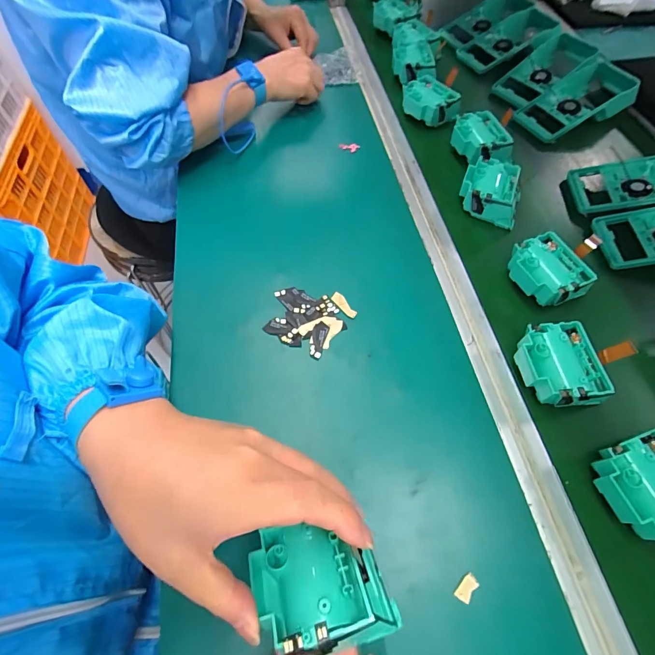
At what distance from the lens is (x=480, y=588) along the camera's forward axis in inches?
10.90

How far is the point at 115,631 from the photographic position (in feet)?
0.843

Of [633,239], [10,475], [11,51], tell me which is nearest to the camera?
[10,475]

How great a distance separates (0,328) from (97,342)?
0.174 ft

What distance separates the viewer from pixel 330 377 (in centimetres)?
35.7

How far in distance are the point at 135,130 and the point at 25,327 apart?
0.868 feet

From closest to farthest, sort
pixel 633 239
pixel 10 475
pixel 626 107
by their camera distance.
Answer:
pixel 10 475 < pixel 633 239 < pixel 626 107

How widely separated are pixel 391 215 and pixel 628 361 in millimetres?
316

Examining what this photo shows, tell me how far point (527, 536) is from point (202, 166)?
0.585 meters

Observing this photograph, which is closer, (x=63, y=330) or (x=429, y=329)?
(x=63, y=330)

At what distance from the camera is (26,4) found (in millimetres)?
357

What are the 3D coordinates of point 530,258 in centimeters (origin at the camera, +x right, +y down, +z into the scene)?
(22.5, -7.7, 40.2)

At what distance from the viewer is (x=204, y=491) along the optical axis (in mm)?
179

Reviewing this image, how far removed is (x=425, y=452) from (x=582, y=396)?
0.148 metres

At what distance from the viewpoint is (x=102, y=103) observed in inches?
15.34

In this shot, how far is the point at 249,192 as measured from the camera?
530 mm

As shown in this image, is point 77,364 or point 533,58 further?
point 533,58

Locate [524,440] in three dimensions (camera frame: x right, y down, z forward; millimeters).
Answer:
(181, 104, 334)

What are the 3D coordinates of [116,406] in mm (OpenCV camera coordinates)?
(-129, 48, 221)

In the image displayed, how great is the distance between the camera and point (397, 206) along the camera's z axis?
1.614ft

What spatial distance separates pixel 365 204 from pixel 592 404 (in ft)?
1.167

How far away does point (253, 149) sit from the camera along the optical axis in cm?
55.5

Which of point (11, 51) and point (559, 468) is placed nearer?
point (559, 468)
